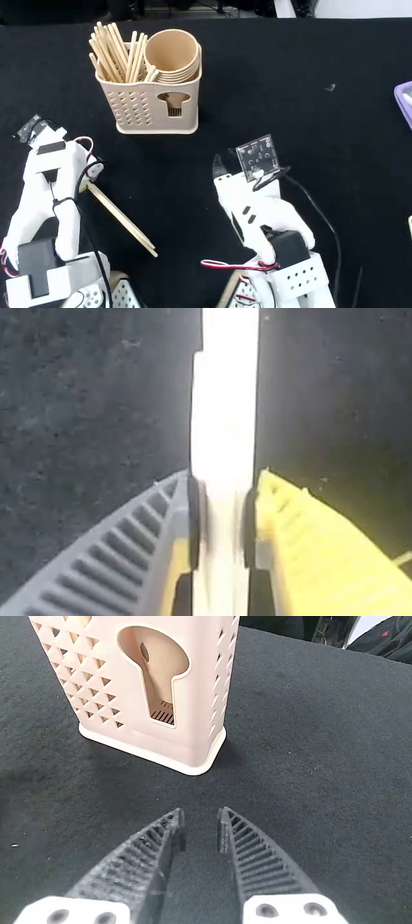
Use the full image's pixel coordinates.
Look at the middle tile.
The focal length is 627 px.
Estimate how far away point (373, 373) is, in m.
0.13
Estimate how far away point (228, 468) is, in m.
0.12
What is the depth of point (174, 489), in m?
0.12
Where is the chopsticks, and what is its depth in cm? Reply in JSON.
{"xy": [232, 355], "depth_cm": 11.8}
